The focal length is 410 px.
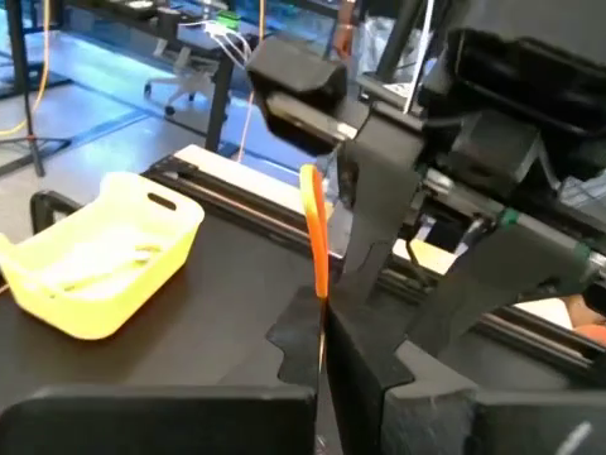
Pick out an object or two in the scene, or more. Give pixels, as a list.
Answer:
- orange handle (313, 234)

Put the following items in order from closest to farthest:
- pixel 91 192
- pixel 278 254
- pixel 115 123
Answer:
pixel 278 254 → pixel 91 192 → pixel 115 123

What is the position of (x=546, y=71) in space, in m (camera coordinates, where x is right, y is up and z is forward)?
(0.060, 0.038, 0.104)

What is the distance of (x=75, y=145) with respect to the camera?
2214mm

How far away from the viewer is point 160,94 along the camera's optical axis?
3.07 meters

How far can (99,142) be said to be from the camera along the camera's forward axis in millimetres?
2321

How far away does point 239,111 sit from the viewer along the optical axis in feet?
10.09

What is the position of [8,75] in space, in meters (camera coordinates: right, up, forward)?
(-1.991, 1.029, 2.637)

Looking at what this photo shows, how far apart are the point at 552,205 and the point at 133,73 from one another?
12.090ft

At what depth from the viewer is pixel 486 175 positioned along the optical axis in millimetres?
136

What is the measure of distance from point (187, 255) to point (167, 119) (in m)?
2.53

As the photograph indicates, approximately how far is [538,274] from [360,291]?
55 millimetres

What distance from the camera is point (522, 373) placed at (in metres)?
0.55

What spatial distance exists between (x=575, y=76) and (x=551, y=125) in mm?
32

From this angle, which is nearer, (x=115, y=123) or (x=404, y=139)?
(x=404, y=139)

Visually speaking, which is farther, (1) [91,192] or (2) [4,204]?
(1) [91,192]

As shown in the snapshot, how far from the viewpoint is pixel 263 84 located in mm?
152

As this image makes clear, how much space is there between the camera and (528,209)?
14.4cm
